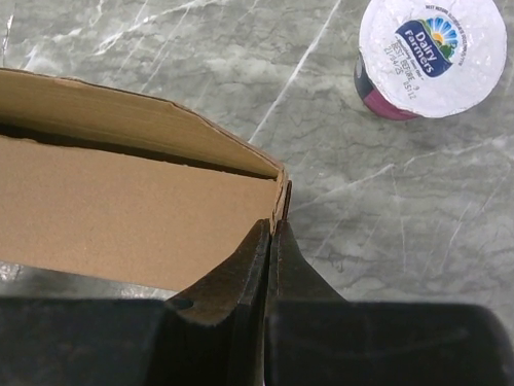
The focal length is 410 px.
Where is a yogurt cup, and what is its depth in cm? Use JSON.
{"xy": [433, 38], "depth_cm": 19.9}
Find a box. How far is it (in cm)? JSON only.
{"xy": [78, 177], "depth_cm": 15.9}
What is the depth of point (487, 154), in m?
0.261
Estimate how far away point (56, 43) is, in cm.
25.5
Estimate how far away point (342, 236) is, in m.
0.256
